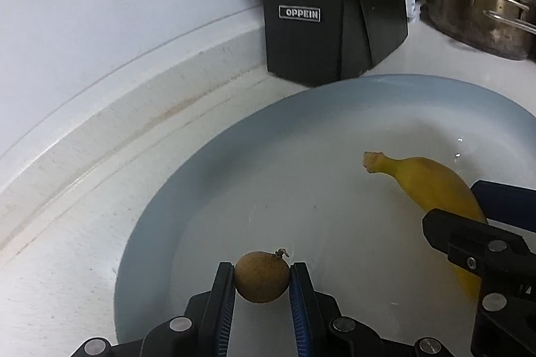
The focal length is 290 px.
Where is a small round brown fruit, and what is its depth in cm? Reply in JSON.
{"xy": [261, 273], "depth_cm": 10.8}
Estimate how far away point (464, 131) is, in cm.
17.4
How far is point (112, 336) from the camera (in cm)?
13.1
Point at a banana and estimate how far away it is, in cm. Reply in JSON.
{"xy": [431, 185], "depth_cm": 11.7}
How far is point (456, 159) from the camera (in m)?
0.161
